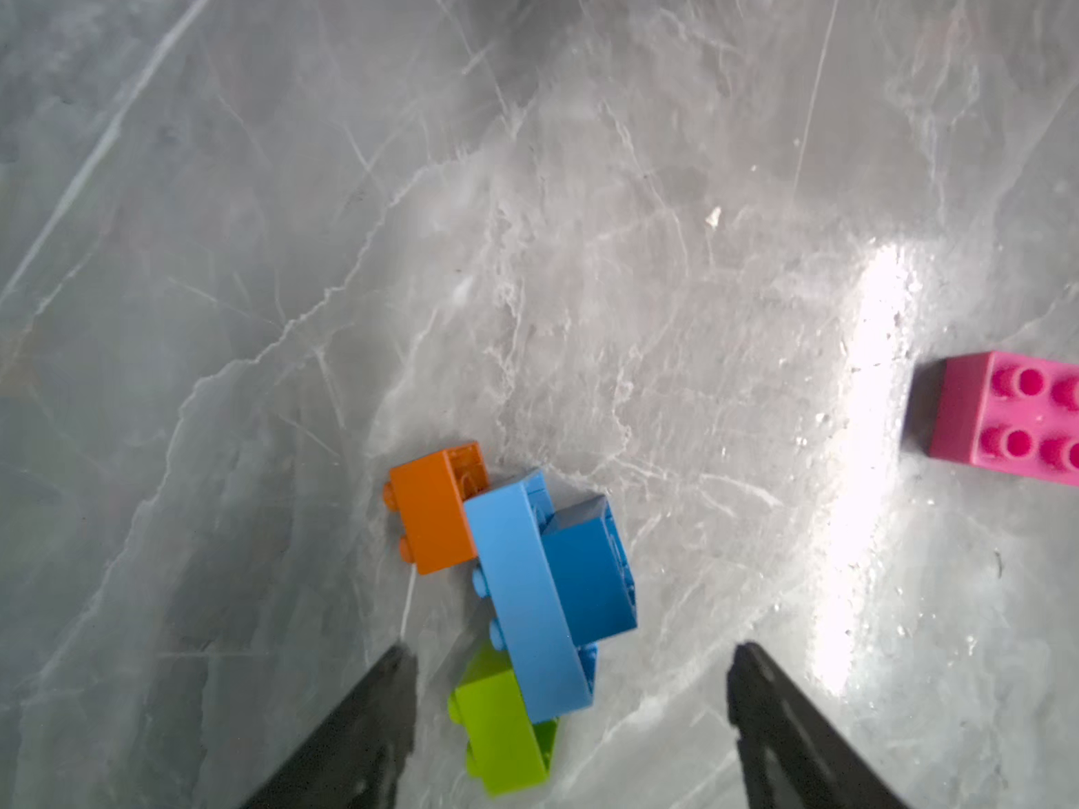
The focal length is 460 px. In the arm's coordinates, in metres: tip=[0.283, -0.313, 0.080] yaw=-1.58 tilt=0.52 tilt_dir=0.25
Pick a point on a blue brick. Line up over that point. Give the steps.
Blue brick: at (510, 512)
Going straight down, the gripper lands at: (602, 595)
Gap right in the image ≈ -0.027 m
Gap up in the image ≈ 0.022 m
Image right, in the arm's axes = (cos(yaw), sin(yaw)) = (cos(-1.58), sin(-1.58)) = (-0.009, -1.000)
Image up, in the arm's axes = (-sin(yaw), cos(yaw)) = (1.000, -0.009)
Move = gap right × image right + gap up × image up = -0.027 × (-0.009, -1.000) + 0.022 × (1.000, -0.009) = (0.022, 0.027) m
Target = tip + move = (0.283, -0.313) + (0.022, 0.027) = (0.305, -0.286) m
Distance to move = √(0.022² + 0.027²) = 0.035 m
Lined up already (within 0.02 m)? 0.035 ≥ 0.02, so no
